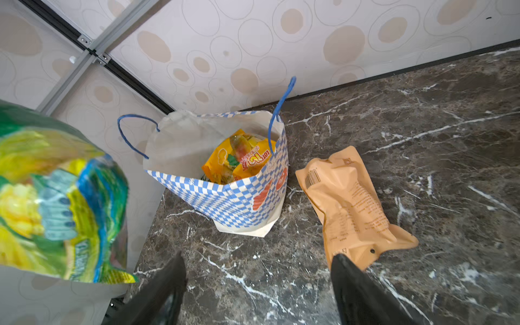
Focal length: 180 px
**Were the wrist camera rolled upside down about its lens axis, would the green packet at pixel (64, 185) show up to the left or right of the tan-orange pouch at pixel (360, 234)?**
right

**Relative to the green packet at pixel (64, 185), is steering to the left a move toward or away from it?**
toward

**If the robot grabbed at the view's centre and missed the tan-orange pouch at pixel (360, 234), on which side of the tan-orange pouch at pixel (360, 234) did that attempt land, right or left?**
left

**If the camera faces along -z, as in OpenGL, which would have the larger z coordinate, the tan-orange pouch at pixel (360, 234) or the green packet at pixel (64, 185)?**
the green packet

